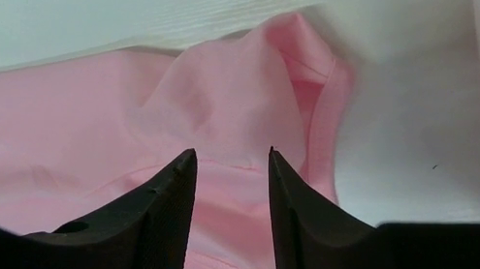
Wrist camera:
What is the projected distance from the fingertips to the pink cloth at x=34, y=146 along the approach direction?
84 mm
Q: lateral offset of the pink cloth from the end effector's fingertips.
159 mm left
